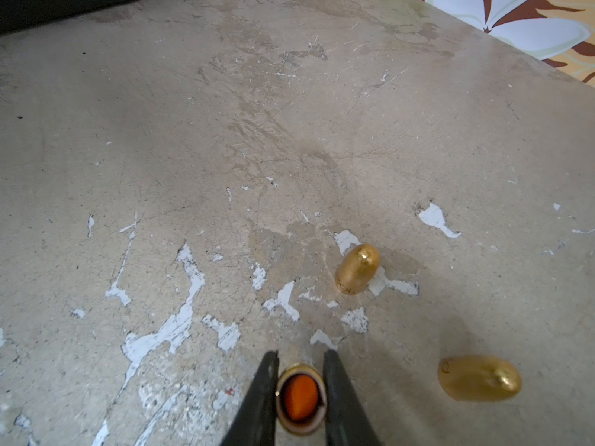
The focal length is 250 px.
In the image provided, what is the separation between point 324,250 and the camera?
16.9 cm

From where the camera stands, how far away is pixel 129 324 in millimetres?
137

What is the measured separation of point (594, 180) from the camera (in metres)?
0.226

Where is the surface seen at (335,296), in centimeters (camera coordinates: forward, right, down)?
(15.5, 2.4, 4.2)

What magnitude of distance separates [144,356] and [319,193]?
143 millimetres

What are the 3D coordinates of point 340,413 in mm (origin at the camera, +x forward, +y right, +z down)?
(65, 11, 46)

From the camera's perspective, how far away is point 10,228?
0.158m

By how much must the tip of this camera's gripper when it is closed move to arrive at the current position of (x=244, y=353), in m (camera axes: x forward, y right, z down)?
(0.040, -0.030, 0.015)

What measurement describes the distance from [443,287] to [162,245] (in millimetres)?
184

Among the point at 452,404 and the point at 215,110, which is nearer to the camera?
the point at 452,404

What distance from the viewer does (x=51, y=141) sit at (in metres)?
0.194

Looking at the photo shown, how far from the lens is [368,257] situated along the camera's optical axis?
12.8 cm

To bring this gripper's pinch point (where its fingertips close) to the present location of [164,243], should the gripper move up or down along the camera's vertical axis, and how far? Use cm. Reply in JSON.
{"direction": "up", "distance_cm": 3.8}

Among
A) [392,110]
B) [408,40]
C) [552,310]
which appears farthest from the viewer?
[408,40]

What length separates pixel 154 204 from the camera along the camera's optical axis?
0.574 ft

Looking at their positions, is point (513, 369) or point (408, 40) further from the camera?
point (408, 40)

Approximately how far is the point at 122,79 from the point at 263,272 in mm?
226

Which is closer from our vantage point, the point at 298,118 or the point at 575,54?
the point at 298,118

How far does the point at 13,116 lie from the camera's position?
202 mm

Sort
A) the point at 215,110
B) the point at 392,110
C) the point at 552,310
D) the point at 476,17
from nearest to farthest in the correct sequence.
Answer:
the point at 552,310 < the point at 215,110 < the point at 392,110 < the point at 476,17

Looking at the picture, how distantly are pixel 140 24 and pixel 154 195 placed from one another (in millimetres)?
233

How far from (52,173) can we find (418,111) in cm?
31.6

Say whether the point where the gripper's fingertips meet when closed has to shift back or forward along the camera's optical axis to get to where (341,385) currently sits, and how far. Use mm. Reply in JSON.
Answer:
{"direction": "back", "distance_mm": 21}

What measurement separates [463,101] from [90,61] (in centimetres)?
38.3

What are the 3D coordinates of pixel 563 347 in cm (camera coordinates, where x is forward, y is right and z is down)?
(15.1, 16.2, 7.1)

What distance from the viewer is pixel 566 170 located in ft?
0.750

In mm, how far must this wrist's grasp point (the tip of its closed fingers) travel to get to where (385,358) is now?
69
